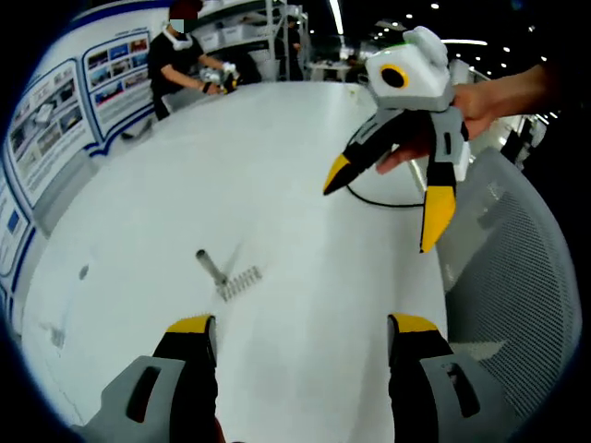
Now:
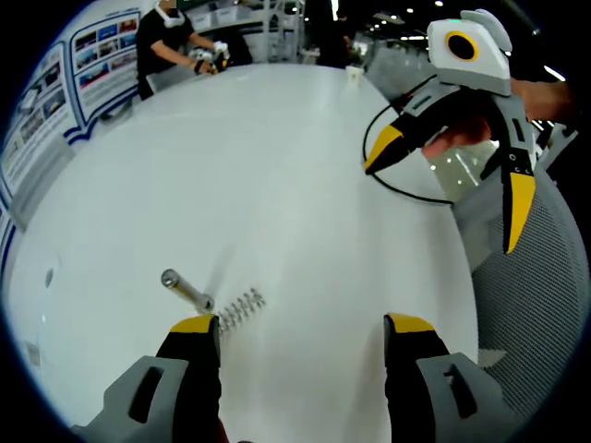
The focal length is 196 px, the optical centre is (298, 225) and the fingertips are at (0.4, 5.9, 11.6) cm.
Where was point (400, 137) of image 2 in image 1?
[348, 164]
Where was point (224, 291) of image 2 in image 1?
[236, 271]
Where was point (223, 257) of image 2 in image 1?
[236, 249]
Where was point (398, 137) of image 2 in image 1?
[346, 164]
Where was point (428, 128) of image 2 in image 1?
[375, 152]
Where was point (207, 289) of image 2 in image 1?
[223, 270]
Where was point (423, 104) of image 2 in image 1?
[369, 132]
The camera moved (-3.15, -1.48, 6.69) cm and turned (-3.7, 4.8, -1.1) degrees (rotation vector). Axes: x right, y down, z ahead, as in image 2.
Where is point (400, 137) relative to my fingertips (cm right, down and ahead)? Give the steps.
Same point in image 1: (348, 164)
Lens distortion: too large to triangulate
Depth by eye ≈ 13.1 cm
Right of the camera ≈ 8.1 cm
Down from the camera ≈ -7.1 cm
Offset = (right, down, depth) − fingertips = (8.1, -7.1, 13.1) − (0.4, 5.9, 11.6) = (7.7, -13.0, 1.5) cm
Between the fingers? no
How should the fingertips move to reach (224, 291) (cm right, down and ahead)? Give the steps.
Same point in image 1: (236, 271)
Lens distortion: too large to triangulate
Depth by eye ≈ 14.1 cm
Right of the camera ≈ -5.8 cm
Down from the camera ≈ 5.2 cm
Offset = (right, down, depth) − fingertips = (-5.8, 5.2, 14.1) − (0.4, 5.9, 11.6) = (-6.2, -0.7, 2.5) cm
Between the fingers? no
